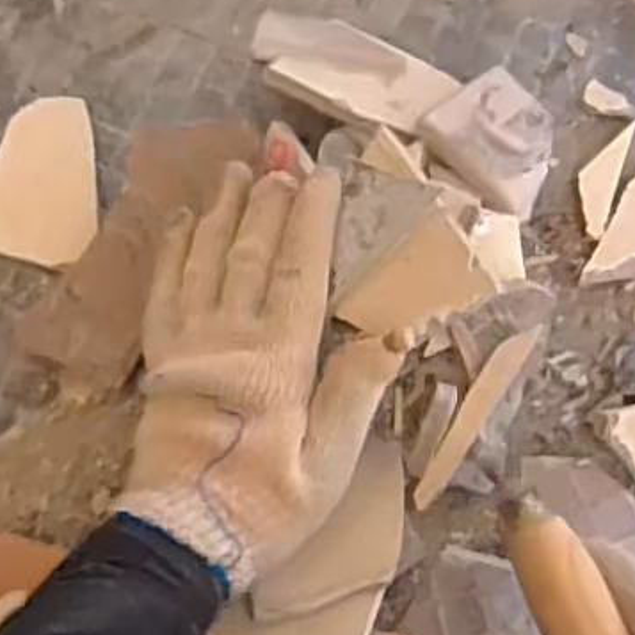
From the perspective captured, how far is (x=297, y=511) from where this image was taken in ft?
1.42

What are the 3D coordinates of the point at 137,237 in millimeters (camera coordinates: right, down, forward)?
(-93, -43, 532)

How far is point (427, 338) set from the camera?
1.519ft

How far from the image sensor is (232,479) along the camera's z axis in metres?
0.43

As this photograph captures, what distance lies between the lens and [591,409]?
0.53m

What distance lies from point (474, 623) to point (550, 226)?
213mm

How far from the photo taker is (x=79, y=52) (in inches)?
22.85

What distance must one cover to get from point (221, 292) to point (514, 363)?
0.452 ft

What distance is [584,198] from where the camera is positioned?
54.3 centimetres

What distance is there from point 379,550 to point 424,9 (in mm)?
302

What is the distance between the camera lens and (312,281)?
0.45 m

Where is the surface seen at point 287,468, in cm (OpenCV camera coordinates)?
(-1.2, 6.3, 43.3)

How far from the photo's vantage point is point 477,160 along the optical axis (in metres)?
0.48

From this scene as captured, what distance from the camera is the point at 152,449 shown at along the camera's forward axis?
0.46 metres

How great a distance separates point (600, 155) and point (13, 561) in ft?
1.22

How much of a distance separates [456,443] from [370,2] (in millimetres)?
268

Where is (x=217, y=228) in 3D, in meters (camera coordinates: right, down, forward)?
(-0.046, -0.042, 0.476)

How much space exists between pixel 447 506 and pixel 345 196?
7.38 inches
